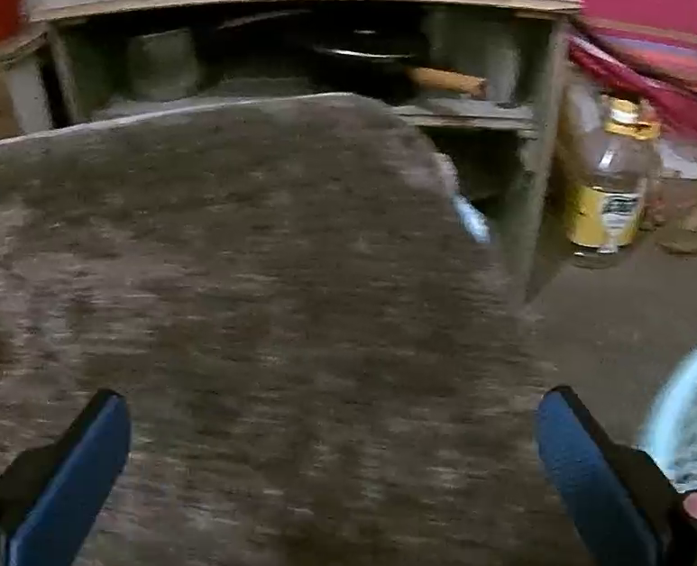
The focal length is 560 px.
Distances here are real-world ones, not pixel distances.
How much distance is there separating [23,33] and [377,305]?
756 millimetres

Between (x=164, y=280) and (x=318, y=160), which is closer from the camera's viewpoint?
(x=164, y=280)

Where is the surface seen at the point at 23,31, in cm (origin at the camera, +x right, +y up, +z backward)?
(-50.0, 37.8, -68.3)

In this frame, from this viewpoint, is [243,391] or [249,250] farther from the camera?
[249,250]

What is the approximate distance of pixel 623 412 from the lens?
797 millimetres

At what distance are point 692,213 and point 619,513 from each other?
128.5 centimetres

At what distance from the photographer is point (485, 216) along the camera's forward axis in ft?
3.415

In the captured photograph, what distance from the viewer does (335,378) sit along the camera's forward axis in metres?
0.231

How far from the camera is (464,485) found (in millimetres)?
189

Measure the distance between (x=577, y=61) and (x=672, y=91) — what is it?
0.255m

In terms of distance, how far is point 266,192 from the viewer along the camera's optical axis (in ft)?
1.112

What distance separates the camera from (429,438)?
0.207m

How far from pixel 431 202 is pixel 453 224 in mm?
24

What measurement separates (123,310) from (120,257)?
1.81 inches

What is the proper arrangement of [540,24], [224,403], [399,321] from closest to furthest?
[224,403] < [399,321] < [540,24]

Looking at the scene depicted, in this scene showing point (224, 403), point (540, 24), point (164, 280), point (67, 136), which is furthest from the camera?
point (540, 24)

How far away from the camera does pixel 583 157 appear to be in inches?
38.65

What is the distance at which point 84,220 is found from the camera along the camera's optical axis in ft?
1.060

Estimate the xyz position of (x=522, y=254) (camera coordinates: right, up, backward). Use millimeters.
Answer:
(289, 44, -891)

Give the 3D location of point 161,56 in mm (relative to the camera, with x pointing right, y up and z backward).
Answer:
(-293, 352, -785)

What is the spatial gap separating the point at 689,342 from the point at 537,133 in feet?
1.660

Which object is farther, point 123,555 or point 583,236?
point 583,236

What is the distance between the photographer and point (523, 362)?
234 millimetres
